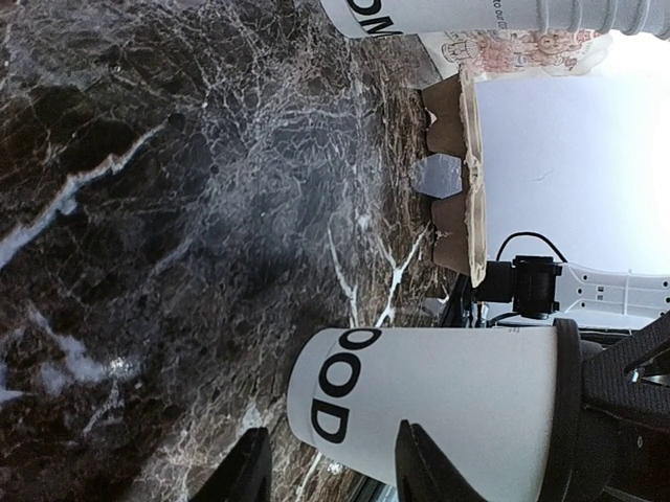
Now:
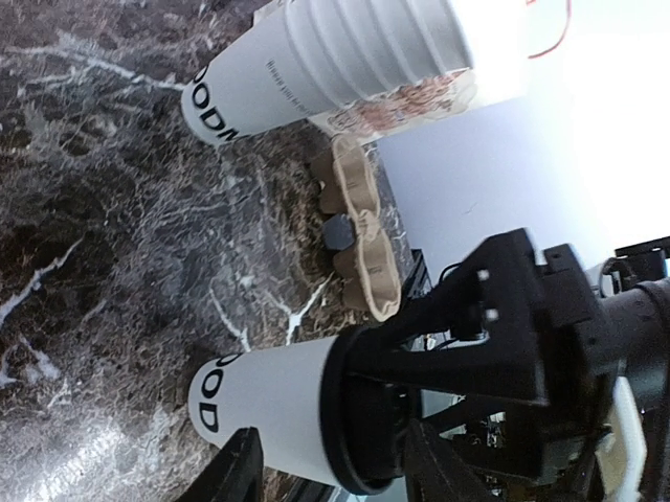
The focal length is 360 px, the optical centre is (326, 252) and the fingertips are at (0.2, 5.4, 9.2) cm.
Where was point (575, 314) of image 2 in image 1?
out of view
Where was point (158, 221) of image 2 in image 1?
[278, 118]
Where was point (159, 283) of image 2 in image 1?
[271, 215]
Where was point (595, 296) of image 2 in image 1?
out of view
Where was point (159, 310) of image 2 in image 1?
[267, 256]
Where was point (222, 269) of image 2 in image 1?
[343, 202]
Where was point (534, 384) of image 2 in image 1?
out of view
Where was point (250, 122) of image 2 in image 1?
[415, 15]
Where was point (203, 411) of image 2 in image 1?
[320, 413]
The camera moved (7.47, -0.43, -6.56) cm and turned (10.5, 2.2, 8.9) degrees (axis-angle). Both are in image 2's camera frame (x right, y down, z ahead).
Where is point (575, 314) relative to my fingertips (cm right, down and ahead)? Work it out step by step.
In image 1: out of view, so can't triangulate
Depth by eye ~ 10.3 cm
Right of the camera ~ 8.7 cm
Down from the camera ~ 2.1 cm
From the fingertips = (right, down, depth) - fingertips = (8.7, 2.1, 10.3) - (0.2, 5.4, 9.2) = (8.5, -3.3, 1.1) cm
Would the fingertips close on that exact spot? no
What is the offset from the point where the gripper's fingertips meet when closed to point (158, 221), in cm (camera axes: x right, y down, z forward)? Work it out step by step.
In image 1: (278, 118)
Lens distortion: too large to triangulate
Depth by eye ~ 20.9 cm
Right of the camera ~ -10.5 cm
Down from the camera ~ -2.0 cm
From the fingertips = (right, down, depth) - fingertips = (-10.5, -2.0, 20.9) - (0.2, 5.4, 9.2) = (-10.7, -7.4, 11.7) cm
Would the fingertips close on that exact spot? no
